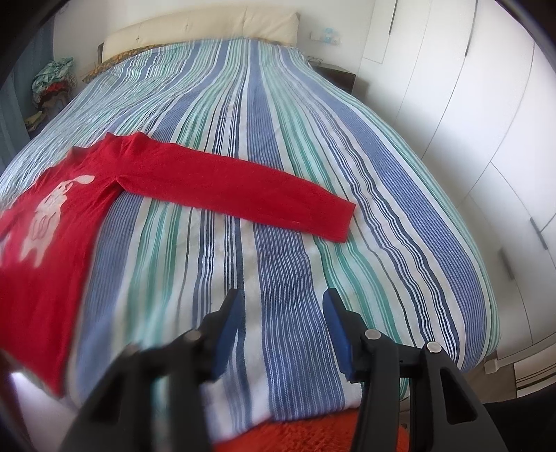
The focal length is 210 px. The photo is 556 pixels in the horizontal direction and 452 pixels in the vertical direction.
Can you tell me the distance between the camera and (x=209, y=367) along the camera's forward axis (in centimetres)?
6.3

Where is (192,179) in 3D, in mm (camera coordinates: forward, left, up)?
(276, 128, 86)

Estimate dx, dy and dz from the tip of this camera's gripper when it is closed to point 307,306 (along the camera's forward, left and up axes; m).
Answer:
(0.047, -0.020, -0.021)

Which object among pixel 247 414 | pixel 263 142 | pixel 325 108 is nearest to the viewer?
pixel 247 414

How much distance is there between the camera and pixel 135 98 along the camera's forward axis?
59.1 centimetres

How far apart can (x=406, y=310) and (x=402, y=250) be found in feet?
0.248

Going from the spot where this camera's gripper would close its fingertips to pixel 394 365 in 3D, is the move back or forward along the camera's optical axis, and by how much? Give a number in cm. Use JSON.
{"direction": "back", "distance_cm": 7.2}

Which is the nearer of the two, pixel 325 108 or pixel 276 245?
pixel 276 245

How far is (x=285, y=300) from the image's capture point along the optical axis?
18.3 centimetres

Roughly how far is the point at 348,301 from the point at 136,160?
38.3cm

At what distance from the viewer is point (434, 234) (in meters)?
0.224

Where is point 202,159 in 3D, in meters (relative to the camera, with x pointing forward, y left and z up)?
(0.302, 0.125, 0.126)

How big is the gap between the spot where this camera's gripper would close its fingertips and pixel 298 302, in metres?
0.056

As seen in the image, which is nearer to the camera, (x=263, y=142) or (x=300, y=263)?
(x=300, y=263)

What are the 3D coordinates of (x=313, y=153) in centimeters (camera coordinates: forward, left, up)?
(33.5, -5.2, 14.4)

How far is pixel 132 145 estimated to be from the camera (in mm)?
306

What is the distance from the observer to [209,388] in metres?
0.124

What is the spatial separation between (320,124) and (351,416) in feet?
1.523

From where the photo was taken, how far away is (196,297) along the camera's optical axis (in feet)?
0.583

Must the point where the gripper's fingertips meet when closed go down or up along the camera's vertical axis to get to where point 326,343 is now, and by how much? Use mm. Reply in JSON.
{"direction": "down", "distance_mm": 42}

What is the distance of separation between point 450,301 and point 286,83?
788 millimetres

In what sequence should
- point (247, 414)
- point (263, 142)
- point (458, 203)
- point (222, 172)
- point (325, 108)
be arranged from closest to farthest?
point (247, 414)
point (222, 172)
point (263, 142)
point (325, 108)
point (458, 203)

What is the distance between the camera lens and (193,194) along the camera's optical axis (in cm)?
25.9

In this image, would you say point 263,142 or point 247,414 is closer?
point 247,414

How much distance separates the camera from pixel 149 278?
186 millimetres

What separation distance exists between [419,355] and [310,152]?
13.08 inches

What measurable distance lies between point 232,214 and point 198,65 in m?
1.315
